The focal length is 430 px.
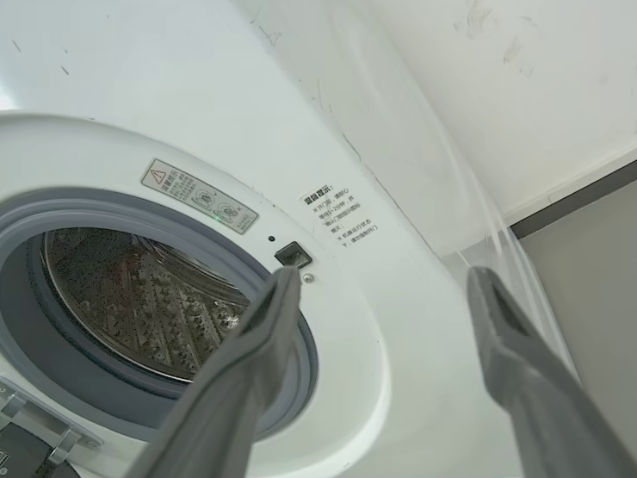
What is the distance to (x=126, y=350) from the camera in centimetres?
60.3

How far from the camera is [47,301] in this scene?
0.526m

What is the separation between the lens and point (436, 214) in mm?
361

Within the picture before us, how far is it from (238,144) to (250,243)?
92mm

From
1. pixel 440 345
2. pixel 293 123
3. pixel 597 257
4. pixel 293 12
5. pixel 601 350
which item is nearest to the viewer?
pixel 293 123

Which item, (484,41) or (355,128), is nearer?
(355,128)

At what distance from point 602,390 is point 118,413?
64.6 cm

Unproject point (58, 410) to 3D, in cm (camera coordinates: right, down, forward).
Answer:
(-30.8, 20.4, 53.2)

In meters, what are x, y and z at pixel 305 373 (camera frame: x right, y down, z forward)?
(-0.013, 0.131, 0.415)

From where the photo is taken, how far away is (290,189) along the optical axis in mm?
289

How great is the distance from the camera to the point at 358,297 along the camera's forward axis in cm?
33.8

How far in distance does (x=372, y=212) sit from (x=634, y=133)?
0.767 m

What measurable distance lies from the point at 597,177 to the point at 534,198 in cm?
12.9

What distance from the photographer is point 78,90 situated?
0.923 ft

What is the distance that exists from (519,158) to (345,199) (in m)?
0.692

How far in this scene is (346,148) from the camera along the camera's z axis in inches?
10.52

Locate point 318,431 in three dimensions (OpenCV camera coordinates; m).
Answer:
(0.000, 0.214, 0.470)

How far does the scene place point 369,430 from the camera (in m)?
0.435

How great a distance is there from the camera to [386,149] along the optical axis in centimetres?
33.5

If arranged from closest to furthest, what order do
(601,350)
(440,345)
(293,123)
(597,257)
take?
(293,123)
(440,345)
(601,350)
(597,257)

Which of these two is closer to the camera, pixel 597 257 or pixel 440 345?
pixel 440 345

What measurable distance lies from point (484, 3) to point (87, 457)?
905 mm

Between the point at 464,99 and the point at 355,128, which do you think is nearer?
the point at 355,128
